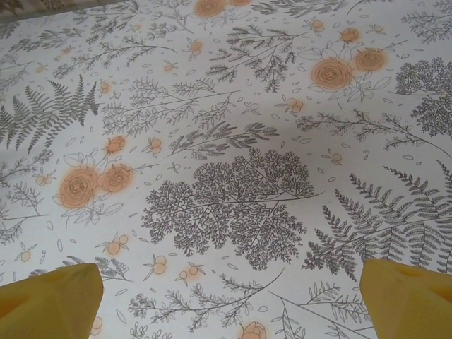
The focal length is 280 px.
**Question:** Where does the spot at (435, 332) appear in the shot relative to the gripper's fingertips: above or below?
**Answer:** Below

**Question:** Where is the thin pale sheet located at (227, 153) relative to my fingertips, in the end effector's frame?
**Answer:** 0.001 m to the left; 0.027 m down; 0.177 m forward

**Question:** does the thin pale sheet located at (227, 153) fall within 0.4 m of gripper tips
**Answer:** Yes

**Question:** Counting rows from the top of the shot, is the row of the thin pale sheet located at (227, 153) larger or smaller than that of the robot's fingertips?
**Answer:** Smaller

